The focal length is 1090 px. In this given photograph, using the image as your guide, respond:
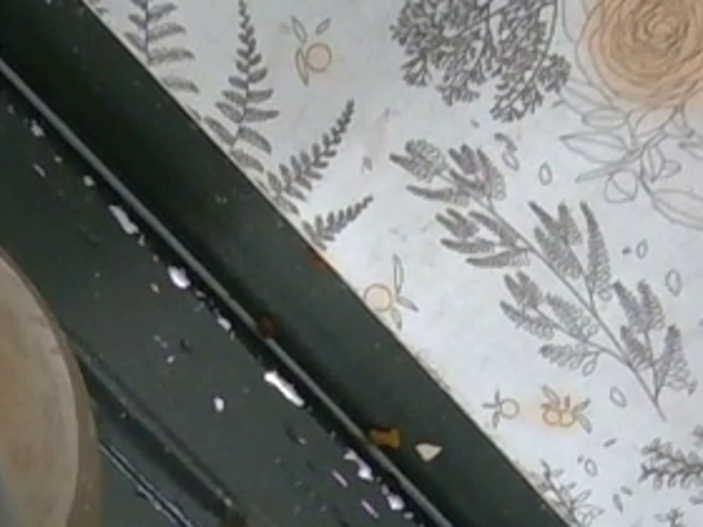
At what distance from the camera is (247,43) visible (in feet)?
1.07

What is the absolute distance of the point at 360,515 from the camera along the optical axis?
1.168 ft

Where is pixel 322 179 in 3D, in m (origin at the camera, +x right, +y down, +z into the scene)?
(-0.010, -0.024, 0.333)

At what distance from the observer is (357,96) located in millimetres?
327

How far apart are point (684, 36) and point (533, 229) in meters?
0.06

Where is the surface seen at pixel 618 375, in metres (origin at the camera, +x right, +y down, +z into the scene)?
(0.076, 0.034, 0.341)

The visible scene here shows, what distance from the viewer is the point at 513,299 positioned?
338 mm

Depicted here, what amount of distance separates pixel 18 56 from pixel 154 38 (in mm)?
48

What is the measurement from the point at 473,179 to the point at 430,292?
3.5 centimetres

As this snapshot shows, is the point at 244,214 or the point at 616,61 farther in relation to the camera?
the point at 244,214

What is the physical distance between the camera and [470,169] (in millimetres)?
330

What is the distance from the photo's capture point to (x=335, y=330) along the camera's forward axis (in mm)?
353

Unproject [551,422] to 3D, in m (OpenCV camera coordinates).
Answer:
(0.059, 0.049, 0.346)

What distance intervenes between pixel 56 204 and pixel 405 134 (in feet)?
0.35

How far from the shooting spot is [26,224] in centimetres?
33.9

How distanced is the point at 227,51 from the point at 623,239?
4.91 inches

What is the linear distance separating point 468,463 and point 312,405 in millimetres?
52

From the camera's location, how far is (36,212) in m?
0.34

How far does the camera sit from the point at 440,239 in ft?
1.10
